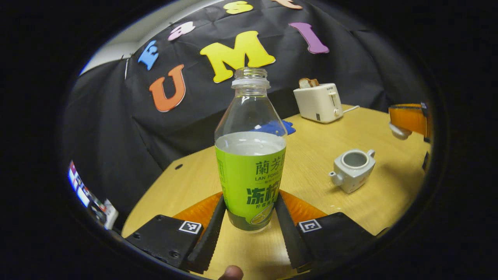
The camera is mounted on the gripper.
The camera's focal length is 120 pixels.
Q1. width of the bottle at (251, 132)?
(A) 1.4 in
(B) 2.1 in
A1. B

